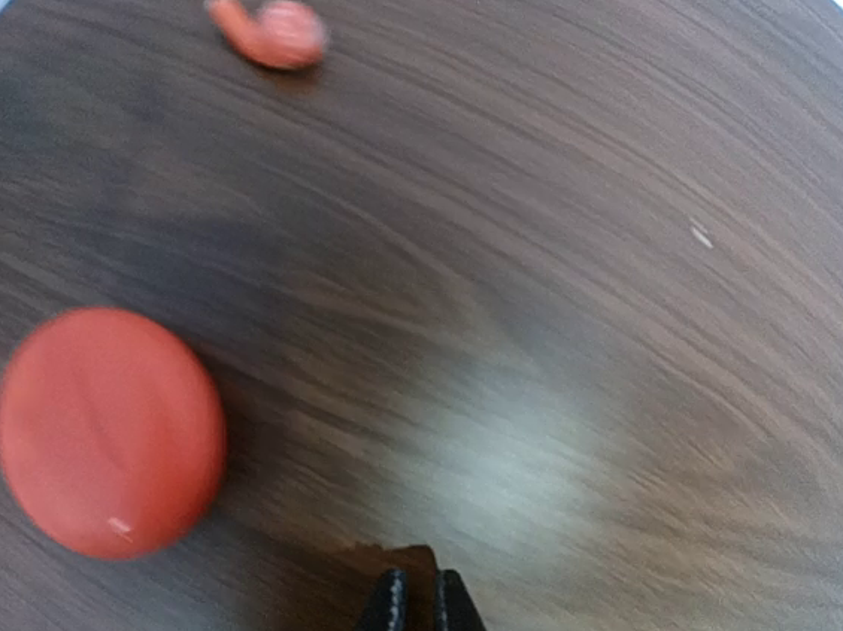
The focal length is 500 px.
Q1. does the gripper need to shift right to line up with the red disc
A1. nope

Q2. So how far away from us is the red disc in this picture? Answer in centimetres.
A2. 8.0 centimeters

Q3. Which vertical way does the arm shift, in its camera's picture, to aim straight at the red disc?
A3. up

